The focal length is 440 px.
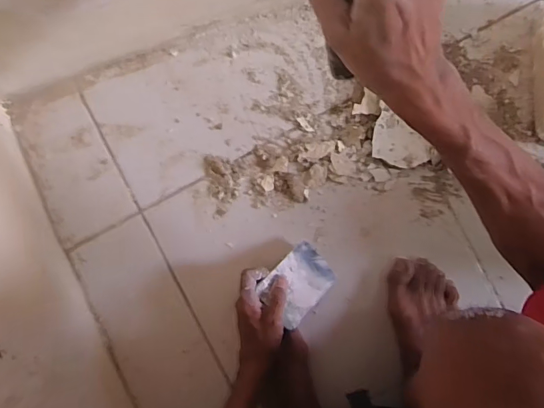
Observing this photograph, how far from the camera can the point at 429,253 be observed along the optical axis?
63.6 centimetres

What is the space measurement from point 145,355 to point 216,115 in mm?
386

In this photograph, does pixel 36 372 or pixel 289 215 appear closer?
pixel 36 372

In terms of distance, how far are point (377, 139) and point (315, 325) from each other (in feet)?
0.92

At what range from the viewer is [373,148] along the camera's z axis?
61.0cm

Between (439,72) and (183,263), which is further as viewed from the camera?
(183,263)

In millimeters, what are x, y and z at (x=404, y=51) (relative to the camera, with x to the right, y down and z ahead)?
(90, -103, 298)

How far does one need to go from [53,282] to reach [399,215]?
1.609ft

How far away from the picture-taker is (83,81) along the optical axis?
65.5 centimetres

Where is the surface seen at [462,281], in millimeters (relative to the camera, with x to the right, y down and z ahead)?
(273, 110, 630)

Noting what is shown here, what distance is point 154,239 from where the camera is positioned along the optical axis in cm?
65.4

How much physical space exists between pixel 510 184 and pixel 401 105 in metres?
0.10

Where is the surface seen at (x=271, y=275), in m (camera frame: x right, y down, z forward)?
(0.000, 0.097, 0.600)

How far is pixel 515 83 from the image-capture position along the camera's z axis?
1.948 ft

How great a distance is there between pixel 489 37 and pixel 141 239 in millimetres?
566

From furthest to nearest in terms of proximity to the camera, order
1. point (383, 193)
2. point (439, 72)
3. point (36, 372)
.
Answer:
point (383, 193) > point (36, 372) > point (439, 72)

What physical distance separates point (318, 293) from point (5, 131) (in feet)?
1.67

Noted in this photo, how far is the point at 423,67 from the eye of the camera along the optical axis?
30.6 centimetres

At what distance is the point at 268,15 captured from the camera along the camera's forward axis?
63.7cm

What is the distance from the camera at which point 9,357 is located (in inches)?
19.01

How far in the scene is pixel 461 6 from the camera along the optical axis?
0.60 metres

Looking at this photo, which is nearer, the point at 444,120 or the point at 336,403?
the point at 444,120

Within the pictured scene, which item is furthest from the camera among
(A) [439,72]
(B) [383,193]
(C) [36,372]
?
(B) [383,193]
